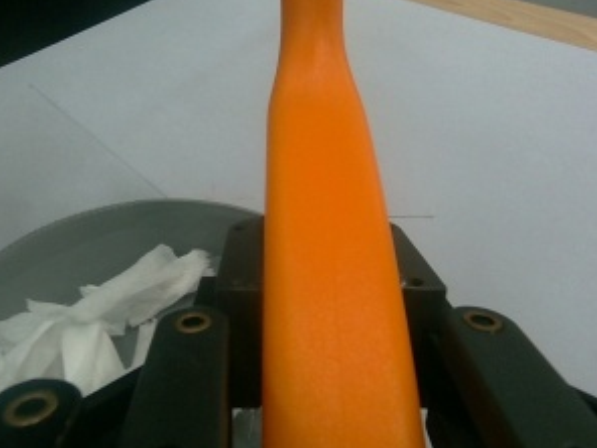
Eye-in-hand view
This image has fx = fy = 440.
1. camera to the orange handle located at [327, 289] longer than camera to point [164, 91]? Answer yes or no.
No.
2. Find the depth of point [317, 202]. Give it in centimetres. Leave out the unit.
8.5
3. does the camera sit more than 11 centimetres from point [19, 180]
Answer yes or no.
Yes.
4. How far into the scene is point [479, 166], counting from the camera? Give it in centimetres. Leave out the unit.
26.1
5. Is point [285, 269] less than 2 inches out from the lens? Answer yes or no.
No.
